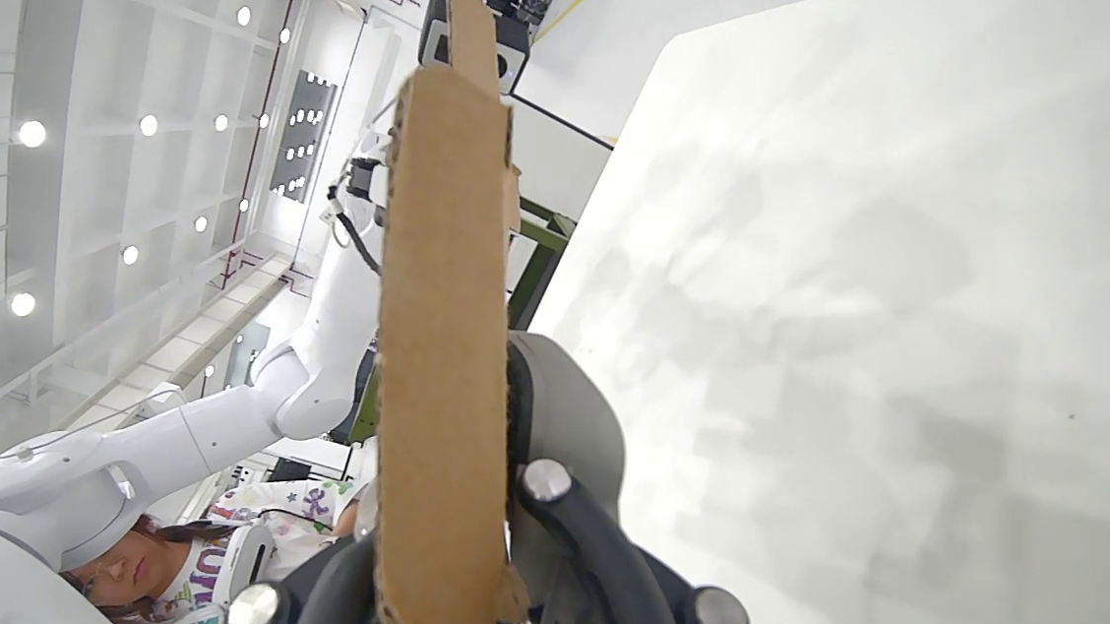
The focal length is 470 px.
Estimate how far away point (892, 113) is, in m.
0.254
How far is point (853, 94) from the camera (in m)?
0.282
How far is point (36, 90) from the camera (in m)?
3.437
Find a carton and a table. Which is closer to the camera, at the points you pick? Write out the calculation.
Carton: pixel (443, 259), depth ~ 7.6 cm
Table: pixel (874, 359), depth ~ 22.6 cm
Comparison: 7.6 < 22.6
Closer to the camera: carton
